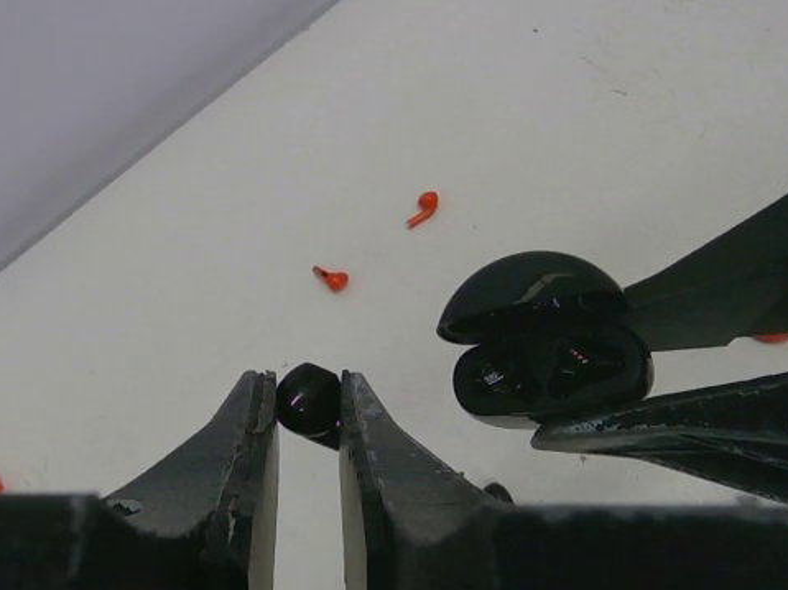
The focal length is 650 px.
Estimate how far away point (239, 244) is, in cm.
54.1
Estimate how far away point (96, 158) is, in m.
0.636
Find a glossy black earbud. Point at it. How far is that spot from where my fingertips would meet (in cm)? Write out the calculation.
Where the fingertips would meet: at (310, 387), depth ~ 14.9 cm
Glossy black earbud: at (311, 391), depth ~ 14.4 cm
Ahead = object depth - fingertip depth = 14.4 - 14.9 = -0.5 cm
Right of the fingertips ~ 0.0 cm
Down from the fingertips ~ 0.0 cm
Total distance = sqrt(ahead**2 + right**2 + down**2) = sqrt((-0.5)**2 + 0.0**2 + 0.0**2) = 0.5 cm
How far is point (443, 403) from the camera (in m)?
0.419
